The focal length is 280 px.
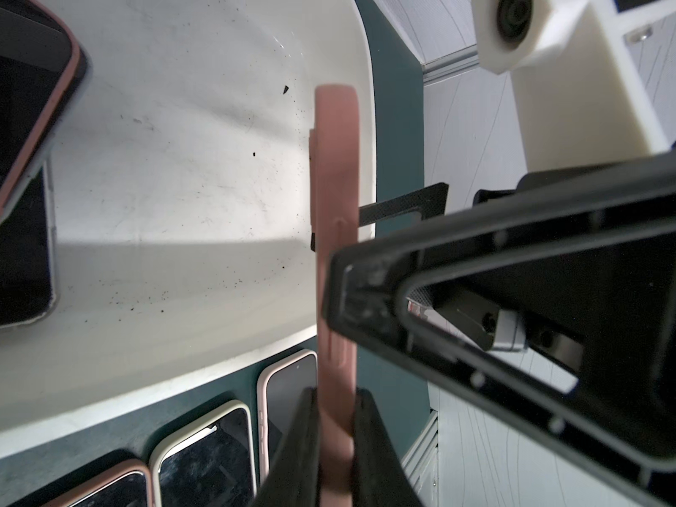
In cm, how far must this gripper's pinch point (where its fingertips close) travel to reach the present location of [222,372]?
7.9

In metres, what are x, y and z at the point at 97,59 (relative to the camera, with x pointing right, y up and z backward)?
(-0.139, 0.105, -0.161)

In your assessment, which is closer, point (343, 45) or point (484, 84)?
point (343, 45)

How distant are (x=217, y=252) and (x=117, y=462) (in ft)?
0.446

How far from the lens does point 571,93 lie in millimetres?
86

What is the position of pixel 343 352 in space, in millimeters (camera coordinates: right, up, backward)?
(1, -22, -69)

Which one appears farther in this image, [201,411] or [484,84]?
[484,84]

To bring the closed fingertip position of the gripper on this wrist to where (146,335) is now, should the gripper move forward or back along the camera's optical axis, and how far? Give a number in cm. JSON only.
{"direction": "forward", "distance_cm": 8.6}

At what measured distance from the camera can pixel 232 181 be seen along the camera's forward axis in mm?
232

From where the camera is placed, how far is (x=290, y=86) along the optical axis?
0.280 metres

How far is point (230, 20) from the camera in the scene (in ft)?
0.747

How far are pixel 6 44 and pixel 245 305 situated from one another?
18.5 cm

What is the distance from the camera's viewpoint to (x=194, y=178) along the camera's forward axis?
0.207m

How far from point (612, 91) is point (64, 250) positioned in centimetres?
23.9

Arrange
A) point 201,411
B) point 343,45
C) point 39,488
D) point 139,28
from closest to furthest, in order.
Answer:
point 39,488 < point 139,28 < point 201,411 < point 343,45

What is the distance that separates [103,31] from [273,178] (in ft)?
0.459

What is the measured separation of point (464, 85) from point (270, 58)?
0.468 meters

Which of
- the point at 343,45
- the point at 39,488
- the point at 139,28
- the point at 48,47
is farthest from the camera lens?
the point at 343,45

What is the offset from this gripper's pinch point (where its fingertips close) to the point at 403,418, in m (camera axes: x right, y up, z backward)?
(0.113, -0.220, -0.404)

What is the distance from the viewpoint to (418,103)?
1.878ft

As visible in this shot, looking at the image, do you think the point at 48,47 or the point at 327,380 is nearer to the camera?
the point at 327,380

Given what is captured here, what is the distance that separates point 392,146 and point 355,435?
471 mm

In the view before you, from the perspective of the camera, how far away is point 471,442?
601 millimetres

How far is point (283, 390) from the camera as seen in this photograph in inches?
10.73

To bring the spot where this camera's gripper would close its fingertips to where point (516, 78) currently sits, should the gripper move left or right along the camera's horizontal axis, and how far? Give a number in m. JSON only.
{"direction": "right", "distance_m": 0.065}

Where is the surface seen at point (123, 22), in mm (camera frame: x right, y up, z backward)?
(-132, 133, -170)

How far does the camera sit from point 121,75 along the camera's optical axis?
0.171 metres
